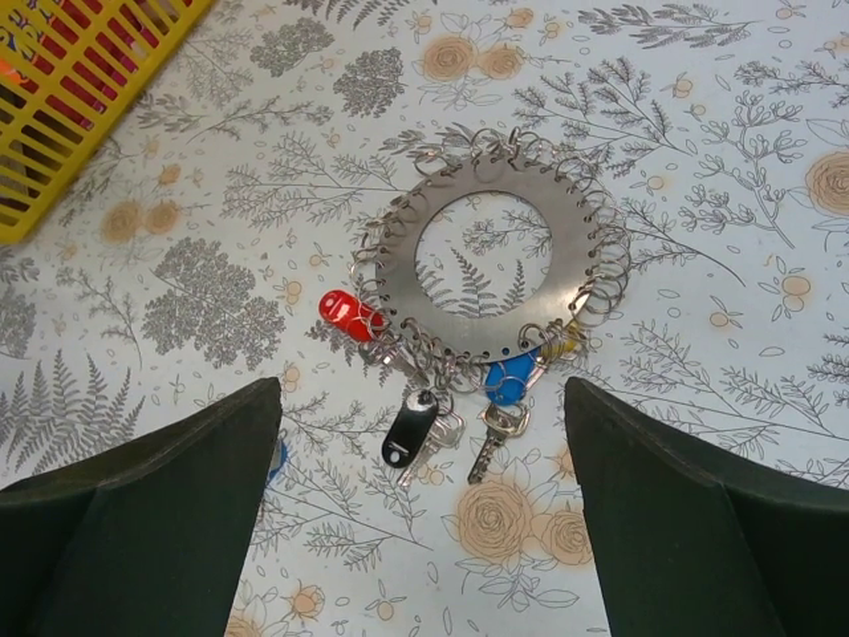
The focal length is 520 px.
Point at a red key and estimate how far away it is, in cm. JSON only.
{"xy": [349, 315], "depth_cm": 33.3}
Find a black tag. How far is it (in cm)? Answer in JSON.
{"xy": [417, 417], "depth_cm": 30.5}
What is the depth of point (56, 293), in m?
0.417
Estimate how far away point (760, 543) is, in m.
0.062
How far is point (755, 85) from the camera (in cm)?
30.9
